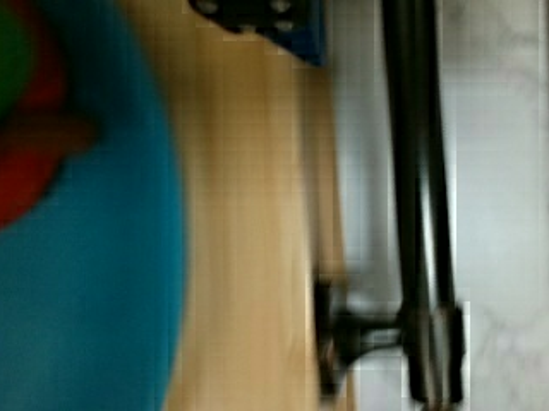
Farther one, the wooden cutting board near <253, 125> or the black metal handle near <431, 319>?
the black metal handle

